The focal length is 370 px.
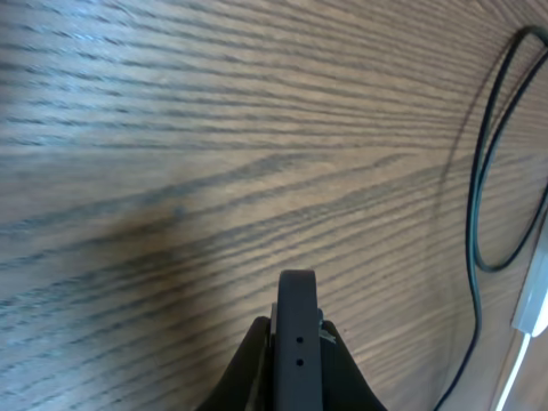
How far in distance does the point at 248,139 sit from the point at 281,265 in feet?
0.192

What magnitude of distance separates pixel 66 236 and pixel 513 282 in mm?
413

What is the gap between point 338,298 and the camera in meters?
0.195

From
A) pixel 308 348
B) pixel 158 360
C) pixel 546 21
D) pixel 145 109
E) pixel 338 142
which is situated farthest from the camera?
pixel 546 21

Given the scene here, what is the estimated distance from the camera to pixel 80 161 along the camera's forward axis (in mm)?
105

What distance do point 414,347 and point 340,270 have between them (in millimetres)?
134

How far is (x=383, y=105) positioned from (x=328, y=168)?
0.136 ft

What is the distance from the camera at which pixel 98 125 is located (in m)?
0.105

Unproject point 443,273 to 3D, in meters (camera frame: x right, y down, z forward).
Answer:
(0.124, 0.050, 0.263)

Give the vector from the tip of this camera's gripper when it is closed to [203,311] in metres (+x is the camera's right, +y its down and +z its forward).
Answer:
(-0.033, 0.007, 0.051)

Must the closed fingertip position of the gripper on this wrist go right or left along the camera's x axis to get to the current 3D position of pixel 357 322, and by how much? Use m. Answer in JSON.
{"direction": "right", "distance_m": 0.043}

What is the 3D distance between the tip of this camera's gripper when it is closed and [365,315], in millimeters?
134

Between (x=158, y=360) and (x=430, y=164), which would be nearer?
(x=158, y=360)

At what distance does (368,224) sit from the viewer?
0.191 metres

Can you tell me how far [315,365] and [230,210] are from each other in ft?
0.272

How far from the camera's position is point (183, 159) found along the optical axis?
0.122 m

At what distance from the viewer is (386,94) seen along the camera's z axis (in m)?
0.169

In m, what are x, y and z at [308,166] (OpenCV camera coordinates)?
(0.015, -0.016, 0.154)

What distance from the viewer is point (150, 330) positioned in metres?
0.134

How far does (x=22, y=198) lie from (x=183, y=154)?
4.4cm

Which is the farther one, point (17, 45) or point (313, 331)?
point (17, 45)

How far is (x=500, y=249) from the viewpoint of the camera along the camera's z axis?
12.58 inches

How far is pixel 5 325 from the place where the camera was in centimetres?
10.7

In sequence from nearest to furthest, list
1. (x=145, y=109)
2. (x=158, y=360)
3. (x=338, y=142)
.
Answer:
(x=145, y=109), (x=158, y=360), (x=338, y=142)

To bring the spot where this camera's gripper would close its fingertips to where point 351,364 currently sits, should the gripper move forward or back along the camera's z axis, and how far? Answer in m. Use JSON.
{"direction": "back", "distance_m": 0.027}

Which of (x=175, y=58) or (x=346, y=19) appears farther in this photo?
(x=346, y=19)

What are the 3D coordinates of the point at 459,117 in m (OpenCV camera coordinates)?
(0.110, -0.053, 0.212)
